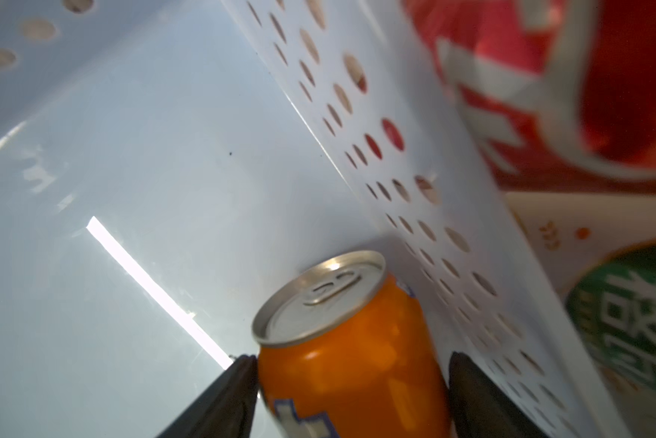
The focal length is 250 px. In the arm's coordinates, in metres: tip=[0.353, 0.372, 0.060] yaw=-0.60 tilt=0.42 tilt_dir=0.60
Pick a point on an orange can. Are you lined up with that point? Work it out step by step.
Orange can: at (345, 334)
Spot straight below the gripper: (355, 367)
Offset right in the image ≈ -0.006 m
Offset up in the image ≈ 0.023 m
Image right, in the arm's axes = (cos(yaw), sin(yaw)) = (cos(-0.60), sin(-0.60)) = (0.825, -0.565)
Image up, in the arm's axes = (-sin(yaw), cos(yaw)) = (0.565, 0.825)
Move = offset right · image right + offset up · image up = -0.006 · (0.825, -0.565) + 0.023 · (0.565, 0.825) = (0.008, 0.022) m
Target = tip + move = (0.353, 0.372) + (0.008, 0.022) = (0.361, 0.394) m
Distance to move = √(0.008² + 0.022²) = 0.023 m
Lined up (within 0.02 m)? 0.023 ≥ 0.02, so no
